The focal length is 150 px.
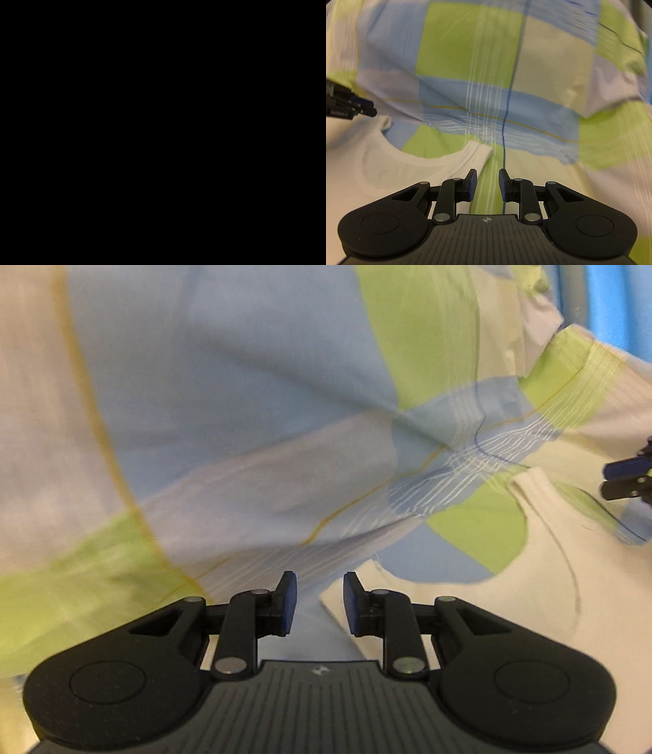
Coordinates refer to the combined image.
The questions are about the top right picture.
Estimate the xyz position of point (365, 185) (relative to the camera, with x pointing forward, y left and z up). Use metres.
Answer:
(0.145, 0.163, -0.061)

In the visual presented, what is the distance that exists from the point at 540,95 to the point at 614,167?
0.19m

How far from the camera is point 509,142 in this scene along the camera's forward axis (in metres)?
0.26

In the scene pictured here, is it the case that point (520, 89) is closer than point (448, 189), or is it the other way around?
point (448, 189)

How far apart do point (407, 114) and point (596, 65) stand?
0.39m

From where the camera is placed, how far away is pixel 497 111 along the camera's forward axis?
0.28 m

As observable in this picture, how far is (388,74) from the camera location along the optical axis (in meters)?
0.23

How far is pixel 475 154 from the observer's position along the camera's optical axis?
220 mm

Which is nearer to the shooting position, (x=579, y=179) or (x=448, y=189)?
(x=448, y=189)

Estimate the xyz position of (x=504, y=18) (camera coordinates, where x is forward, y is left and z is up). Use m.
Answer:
(0.191, -0.027, 0.199)

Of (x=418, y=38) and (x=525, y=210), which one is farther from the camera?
(x=418, y=38)

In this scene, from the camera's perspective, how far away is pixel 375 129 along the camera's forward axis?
8.97 inches

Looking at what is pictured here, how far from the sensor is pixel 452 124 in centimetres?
27.0

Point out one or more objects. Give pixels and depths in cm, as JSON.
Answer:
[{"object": "sheet", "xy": [473, 48], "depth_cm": 22.1}]

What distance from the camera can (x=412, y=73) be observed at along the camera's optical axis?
0.762ft

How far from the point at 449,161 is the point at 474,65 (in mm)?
162

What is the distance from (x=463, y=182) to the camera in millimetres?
100

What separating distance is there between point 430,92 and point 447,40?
10.1 centimetres
